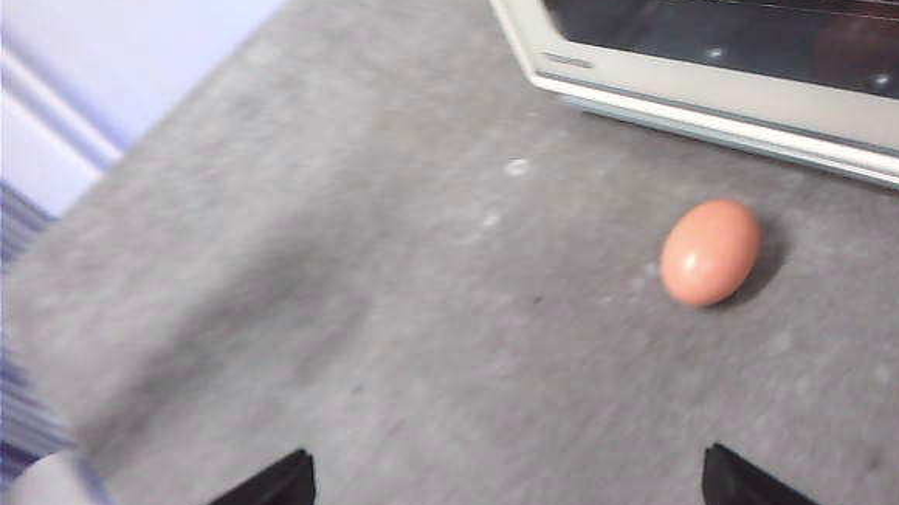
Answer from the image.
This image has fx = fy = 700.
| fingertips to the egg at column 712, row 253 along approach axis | 22.0 centimetres. |
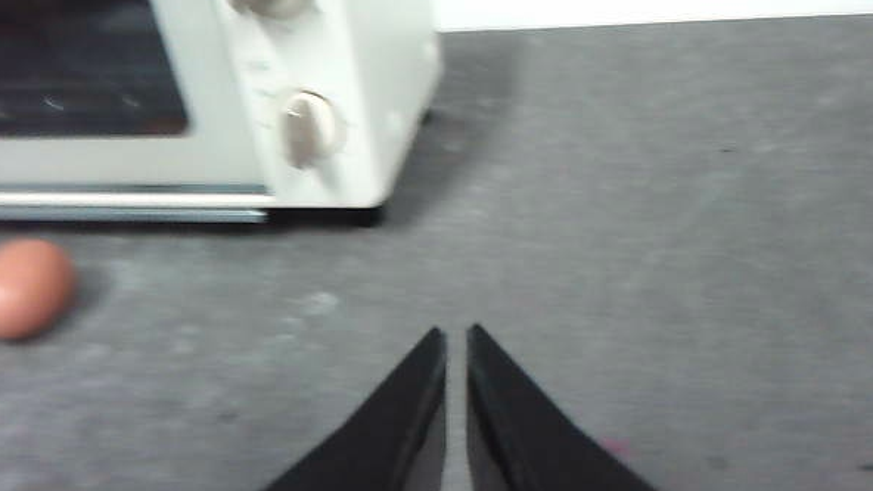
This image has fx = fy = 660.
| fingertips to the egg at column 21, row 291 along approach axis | 17.9 centimetres. |
